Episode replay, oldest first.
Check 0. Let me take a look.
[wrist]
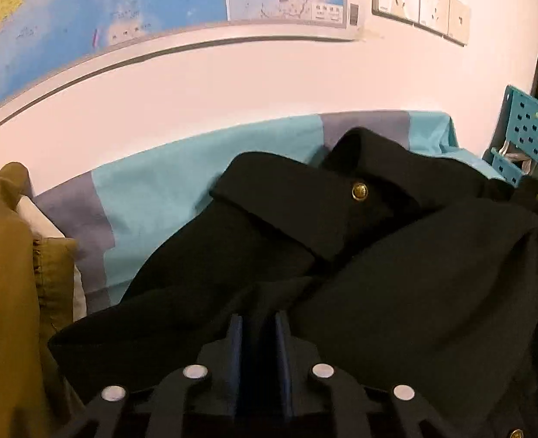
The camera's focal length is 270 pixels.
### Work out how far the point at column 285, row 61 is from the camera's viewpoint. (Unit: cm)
24.8

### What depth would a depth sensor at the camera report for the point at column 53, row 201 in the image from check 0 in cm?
20.5

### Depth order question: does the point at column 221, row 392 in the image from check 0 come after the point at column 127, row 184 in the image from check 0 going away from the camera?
No

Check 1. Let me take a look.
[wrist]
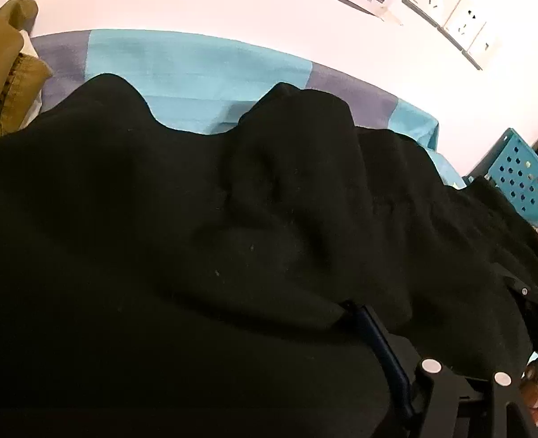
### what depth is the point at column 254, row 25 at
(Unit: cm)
25.0

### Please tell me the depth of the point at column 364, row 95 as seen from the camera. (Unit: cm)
35.1

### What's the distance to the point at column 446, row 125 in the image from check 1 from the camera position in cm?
47.1

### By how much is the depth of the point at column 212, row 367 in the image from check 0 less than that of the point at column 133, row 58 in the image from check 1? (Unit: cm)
14.2

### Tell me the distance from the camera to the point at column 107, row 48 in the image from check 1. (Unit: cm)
20.1

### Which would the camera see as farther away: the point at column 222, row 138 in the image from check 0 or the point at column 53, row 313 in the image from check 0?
point at column 222, row 138 in the image from check 0

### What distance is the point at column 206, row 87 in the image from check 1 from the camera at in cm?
26.9

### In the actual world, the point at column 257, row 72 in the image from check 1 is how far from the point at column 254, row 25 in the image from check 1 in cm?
5.9

